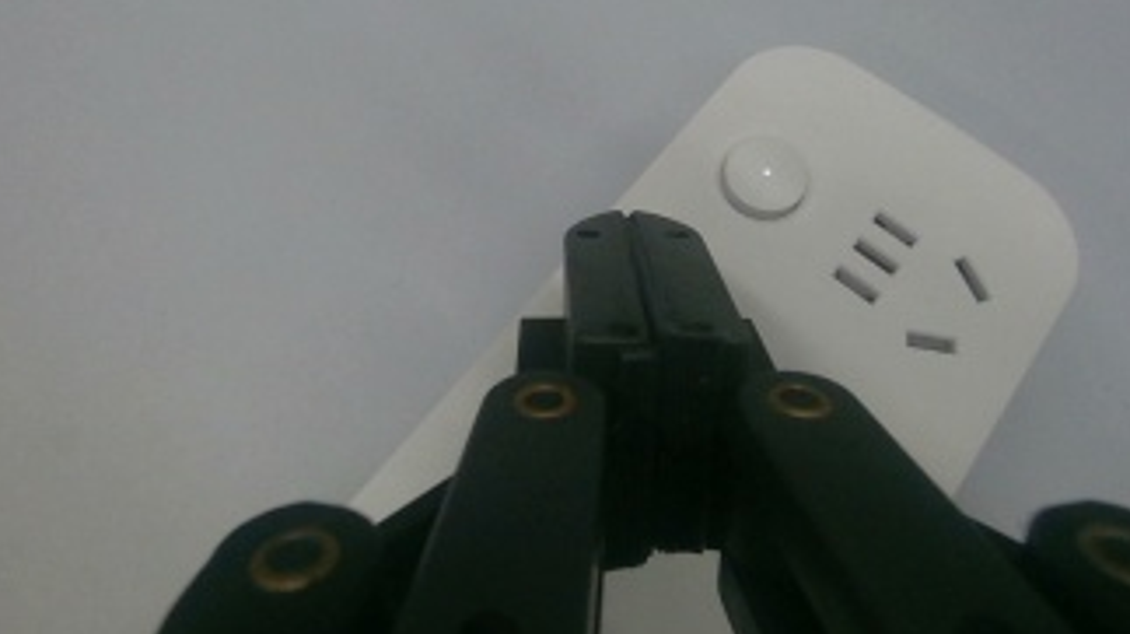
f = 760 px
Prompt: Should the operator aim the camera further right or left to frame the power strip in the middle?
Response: right

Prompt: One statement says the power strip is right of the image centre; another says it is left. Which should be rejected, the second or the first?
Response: the second

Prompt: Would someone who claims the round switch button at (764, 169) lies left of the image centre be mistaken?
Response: yes

